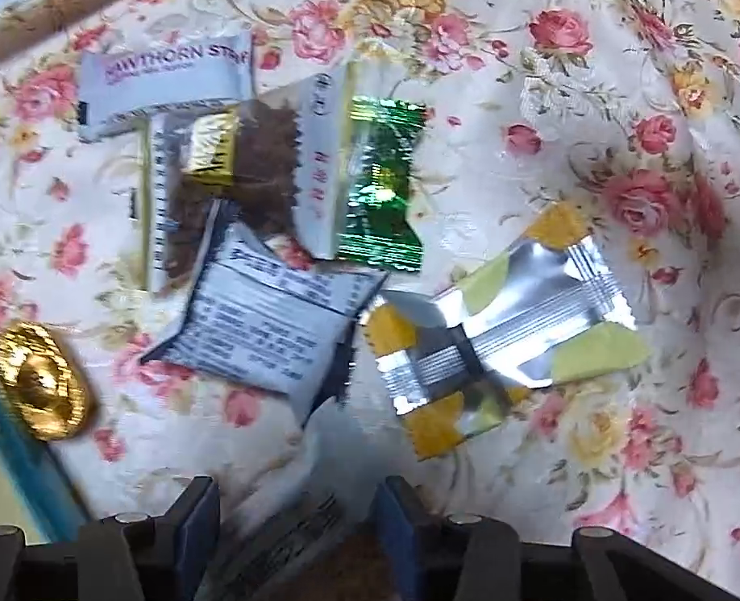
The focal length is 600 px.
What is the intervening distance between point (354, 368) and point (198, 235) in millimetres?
59

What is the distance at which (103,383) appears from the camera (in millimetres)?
171

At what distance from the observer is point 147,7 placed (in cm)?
20.3

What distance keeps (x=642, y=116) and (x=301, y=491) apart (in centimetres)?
17.7

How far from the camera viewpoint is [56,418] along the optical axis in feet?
0.513

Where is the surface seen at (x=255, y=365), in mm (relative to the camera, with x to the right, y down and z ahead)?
(-30, 17, 156)

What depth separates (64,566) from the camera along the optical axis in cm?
8.1

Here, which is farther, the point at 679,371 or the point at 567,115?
the point at 567,115

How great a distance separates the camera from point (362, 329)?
0.588 feet

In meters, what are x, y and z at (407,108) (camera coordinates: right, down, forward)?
(0.013, -0.063, 0.190)

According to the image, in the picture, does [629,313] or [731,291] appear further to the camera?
[731,291]

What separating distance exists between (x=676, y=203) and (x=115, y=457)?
0.673 feet

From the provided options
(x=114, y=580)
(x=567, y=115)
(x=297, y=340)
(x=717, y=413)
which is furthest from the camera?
(x=567, y=115)

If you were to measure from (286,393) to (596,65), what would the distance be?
166mm

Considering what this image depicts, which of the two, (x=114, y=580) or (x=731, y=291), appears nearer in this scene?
(x=114, y=580)

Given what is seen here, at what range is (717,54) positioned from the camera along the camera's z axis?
217mm

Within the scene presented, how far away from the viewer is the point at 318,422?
0.524 ft

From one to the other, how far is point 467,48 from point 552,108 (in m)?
0.038

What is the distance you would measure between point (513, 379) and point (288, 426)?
0.217 feet

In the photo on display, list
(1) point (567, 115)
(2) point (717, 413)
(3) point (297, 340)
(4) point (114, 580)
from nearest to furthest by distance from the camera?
(4) point (114, 580), (3) point (297, 340), (2) point (717, 413), (1) point (567, 115)

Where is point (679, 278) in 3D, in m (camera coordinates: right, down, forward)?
(0.105, -0.009, 0.186)

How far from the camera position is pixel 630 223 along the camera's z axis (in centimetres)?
19.0

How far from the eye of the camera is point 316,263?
0.158 m
